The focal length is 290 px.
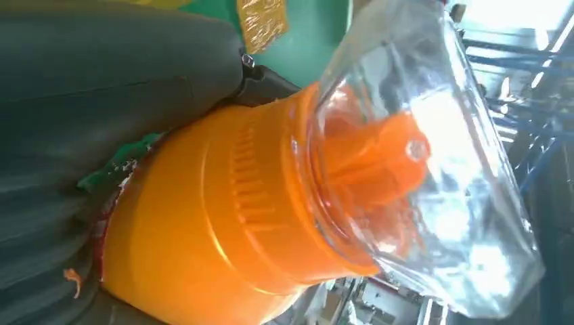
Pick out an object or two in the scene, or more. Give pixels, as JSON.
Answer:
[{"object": "held bottle", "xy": [224, 224]}]

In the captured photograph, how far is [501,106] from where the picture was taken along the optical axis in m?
2.748
